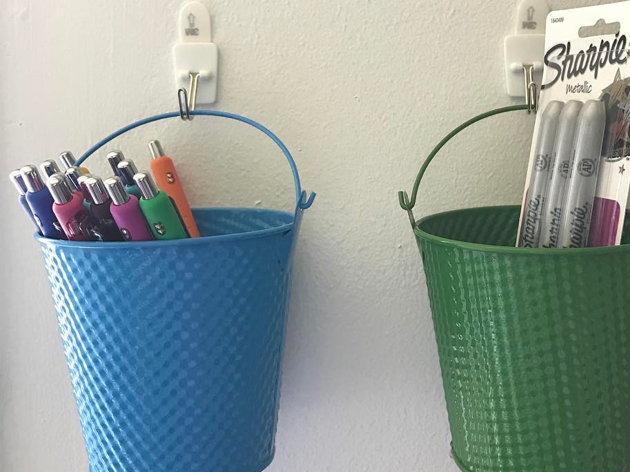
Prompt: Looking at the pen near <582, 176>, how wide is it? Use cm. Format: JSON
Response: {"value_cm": 1.4}

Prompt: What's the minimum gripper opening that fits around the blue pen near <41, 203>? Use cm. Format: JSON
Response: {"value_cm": 1.2}

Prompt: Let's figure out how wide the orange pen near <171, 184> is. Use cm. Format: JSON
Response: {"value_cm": 1.1}

